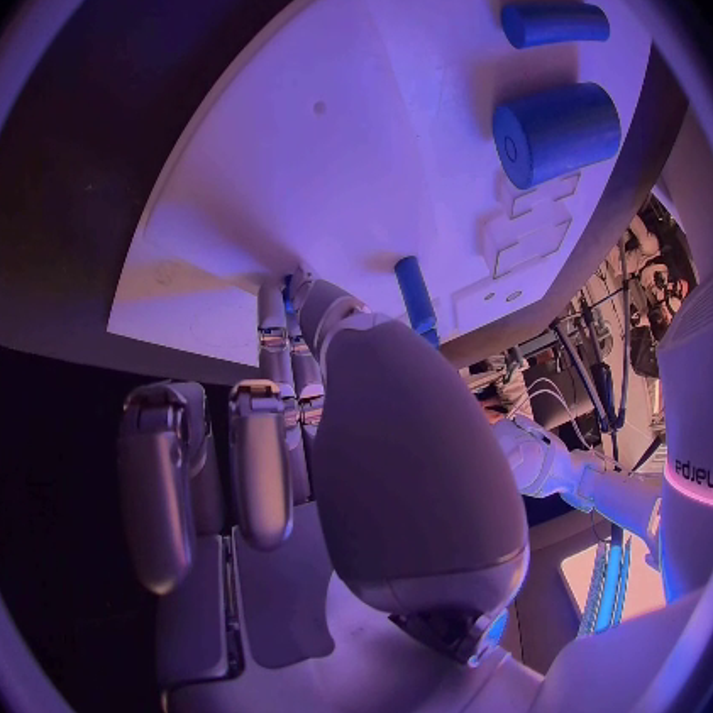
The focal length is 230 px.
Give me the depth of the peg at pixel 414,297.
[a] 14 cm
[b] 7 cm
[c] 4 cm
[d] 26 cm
[a] 14 cm
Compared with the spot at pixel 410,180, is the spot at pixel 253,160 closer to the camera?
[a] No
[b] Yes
[b] Yes
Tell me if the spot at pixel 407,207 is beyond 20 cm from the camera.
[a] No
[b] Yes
[a] No
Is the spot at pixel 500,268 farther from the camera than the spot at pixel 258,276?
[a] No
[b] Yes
[b] Yes
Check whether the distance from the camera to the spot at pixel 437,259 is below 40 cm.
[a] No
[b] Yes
[b] Yes
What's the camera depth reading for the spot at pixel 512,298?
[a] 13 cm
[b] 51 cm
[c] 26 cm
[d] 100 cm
[c] 26 cm
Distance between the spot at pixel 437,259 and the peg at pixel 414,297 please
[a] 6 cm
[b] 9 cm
[a] 6 cm
